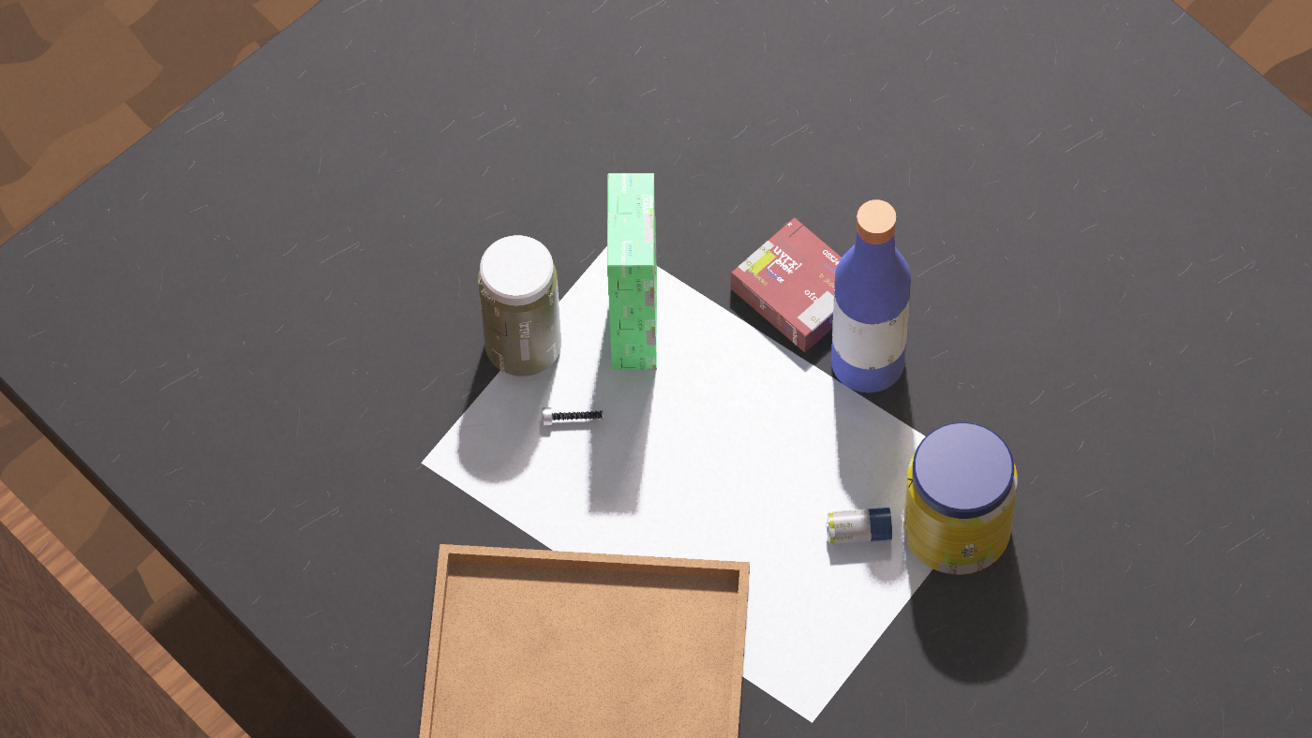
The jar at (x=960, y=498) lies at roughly three hundred thirty-one centimetres from the camera.
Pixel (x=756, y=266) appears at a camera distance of three hundred fifty-one centimetres.
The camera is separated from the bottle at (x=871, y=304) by three hundred thirty-six centimetres.
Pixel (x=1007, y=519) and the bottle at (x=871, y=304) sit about twenty centimetres from each other.
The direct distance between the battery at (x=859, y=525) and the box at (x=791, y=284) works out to twenty-three centimetres.
